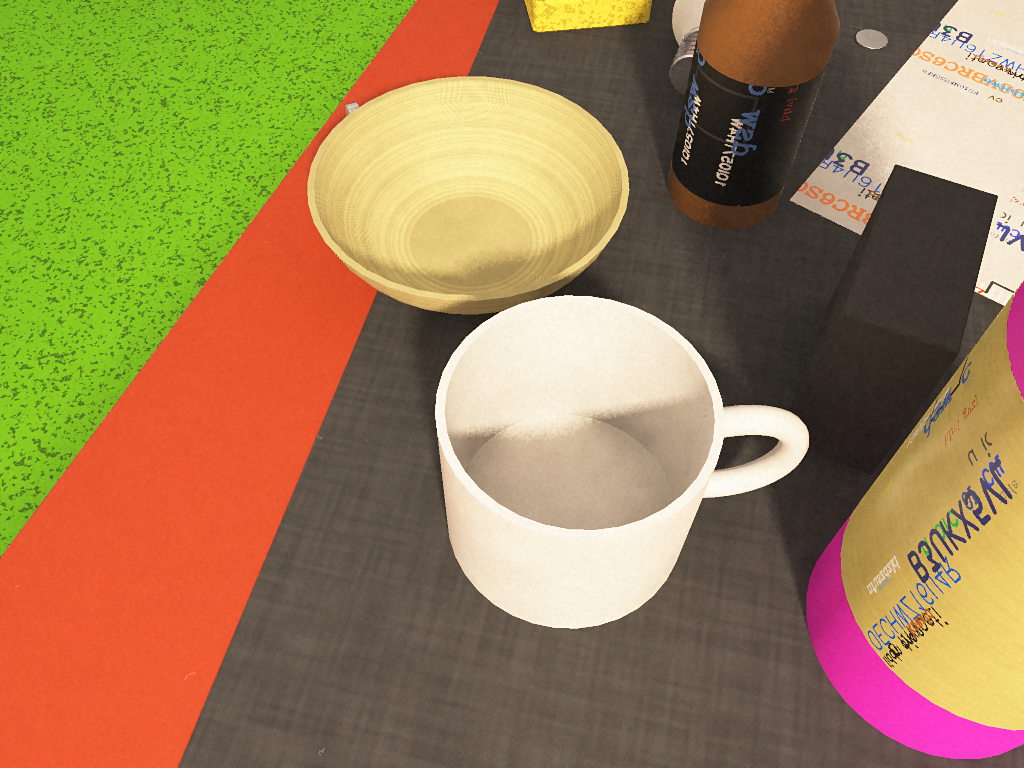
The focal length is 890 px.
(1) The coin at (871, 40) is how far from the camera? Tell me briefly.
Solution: Close to 51.0 cm.
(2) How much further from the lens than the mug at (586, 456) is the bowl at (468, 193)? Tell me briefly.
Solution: Around 8.2 cm, I think.
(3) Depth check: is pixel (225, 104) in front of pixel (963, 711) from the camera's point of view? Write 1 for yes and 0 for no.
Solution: 0
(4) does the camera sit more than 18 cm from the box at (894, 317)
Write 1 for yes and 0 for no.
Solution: 1
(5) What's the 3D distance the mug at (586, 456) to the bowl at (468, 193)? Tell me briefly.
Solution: My estimate is 15.6 cm.
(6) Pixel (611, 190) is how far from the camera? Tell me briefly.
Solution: I'd say 39.4 cm.
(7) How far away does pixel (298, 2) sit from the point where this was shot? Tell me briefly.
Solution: Roughly 214.1 cm.
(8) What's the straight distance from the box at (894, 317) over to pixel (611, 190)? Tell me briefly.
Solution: ~14.6 cm
